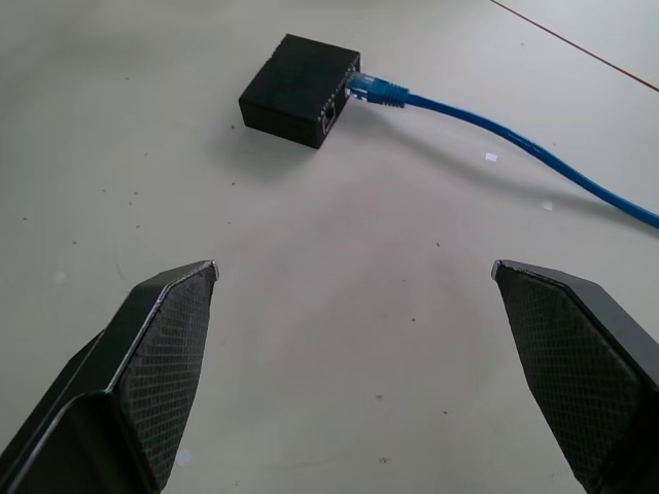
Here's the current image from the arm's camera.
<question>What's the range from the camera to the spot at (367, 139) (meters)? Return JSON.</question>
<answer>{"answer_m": 0.208}</answer>
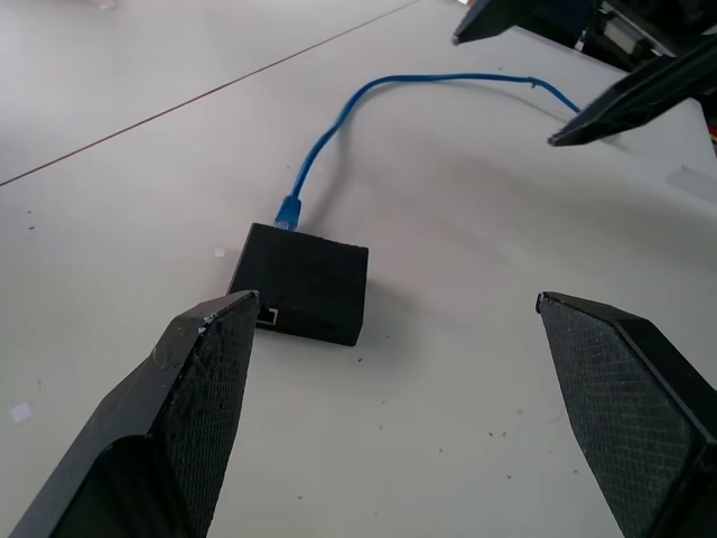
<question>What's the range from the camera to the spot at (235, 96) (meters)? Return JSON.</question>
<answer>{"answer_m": 0.307}</answer>
